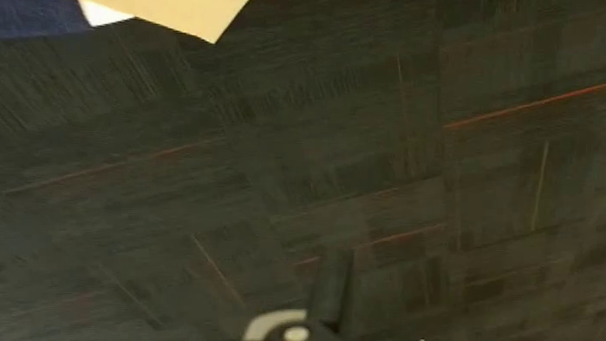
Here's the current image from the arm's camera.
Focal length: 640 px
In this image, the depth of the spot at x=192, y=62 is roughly 158.1 centimetres.
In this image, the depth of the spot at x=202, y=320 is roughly 265.2 centimetres.
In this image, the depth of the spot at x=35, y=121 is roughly 165.9 centimetres.
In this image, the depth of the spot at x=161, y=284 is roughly 237.5 centimetres.
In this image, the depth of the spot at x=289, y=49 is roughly 158.9 centimetres.
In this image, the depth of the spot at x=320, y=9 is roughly 150.7 centimetres.
